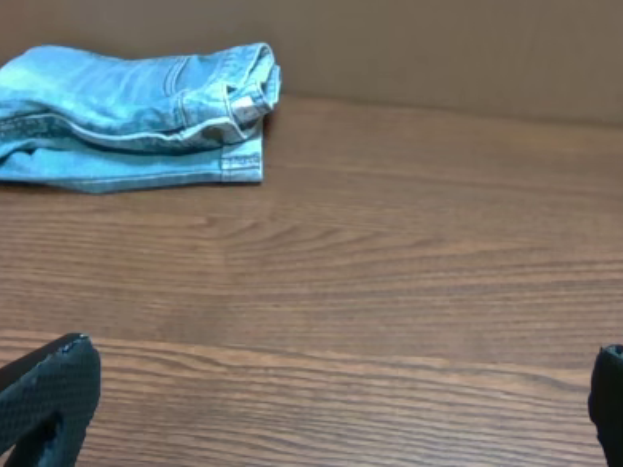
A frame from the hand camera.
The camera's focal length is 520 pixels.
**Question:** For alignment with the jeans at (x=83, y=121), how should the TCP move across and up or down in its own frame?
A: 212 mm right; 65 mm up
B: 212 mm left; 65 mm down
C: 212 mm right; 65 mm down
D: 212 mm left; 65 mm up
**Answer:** B: 212 mm left; 65 mm down

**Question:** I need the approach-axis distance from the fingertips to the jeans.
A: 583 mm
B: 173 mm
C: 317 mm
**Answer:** C: 317 mm

